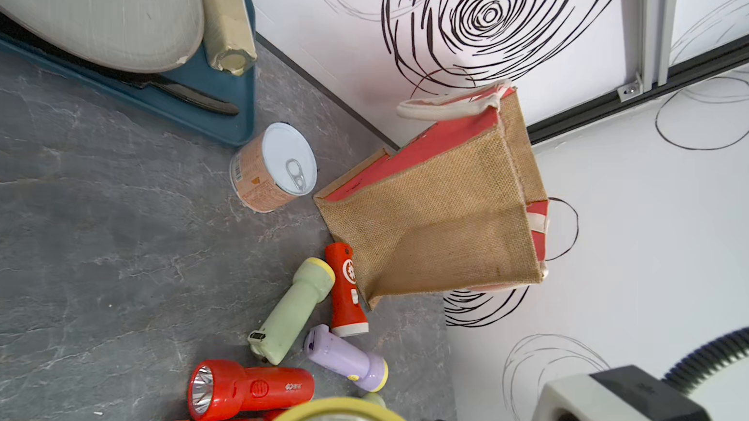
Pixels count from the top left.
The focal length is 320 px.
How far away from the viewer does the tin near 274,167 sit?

Approx. 32.7 centimeters

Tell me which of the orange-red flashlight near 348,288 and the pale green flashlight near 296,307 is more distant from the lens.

The orange-red flashlight

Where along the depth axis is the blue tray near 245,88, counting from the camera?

Approx. 39.1 centimeters

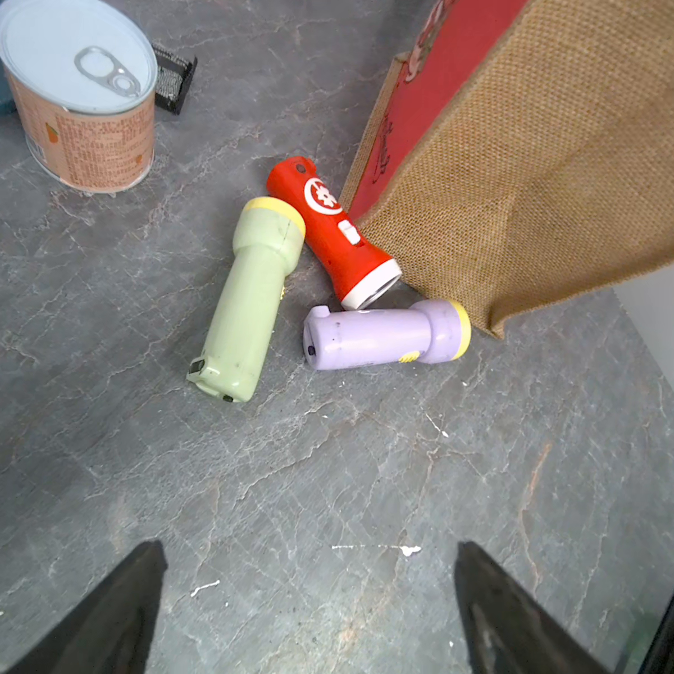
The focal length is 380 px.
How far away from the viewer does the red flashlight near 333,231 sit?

Approx. 26.7 centimeters

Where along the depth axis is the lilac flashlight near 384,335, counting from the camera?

Approx. 25.6 centimeters

